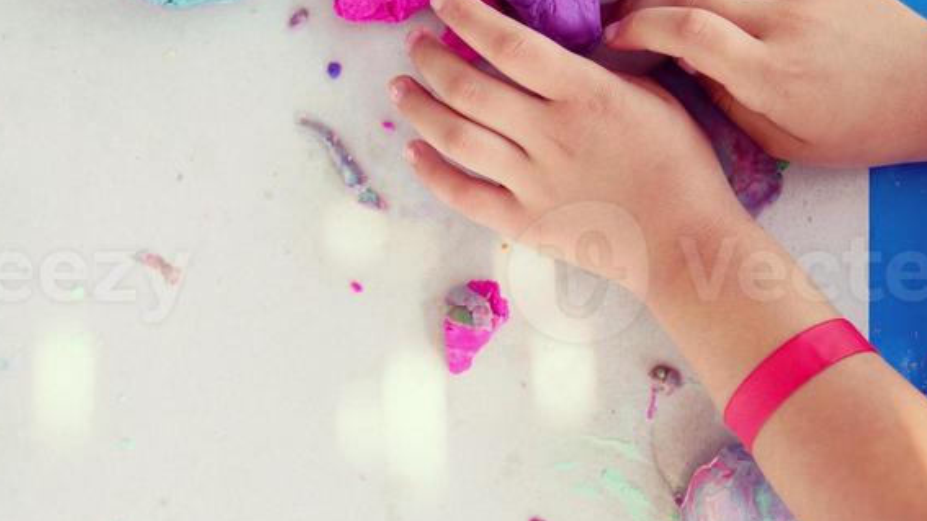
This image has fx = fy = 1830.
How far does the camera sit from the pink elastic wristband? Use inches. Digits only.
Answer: 22.5
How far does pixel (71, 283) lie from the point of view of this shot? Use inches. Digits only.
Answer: 24.3
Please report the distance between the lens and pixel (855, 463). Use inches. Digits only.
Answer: 21.6
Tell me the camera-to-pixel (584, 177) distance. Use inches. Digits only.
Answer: 23.4
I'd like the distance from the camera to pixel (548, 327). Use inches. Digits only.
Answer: 24.5
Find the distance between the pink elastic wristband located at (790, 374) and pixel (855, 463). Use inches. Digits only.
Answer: 1.5
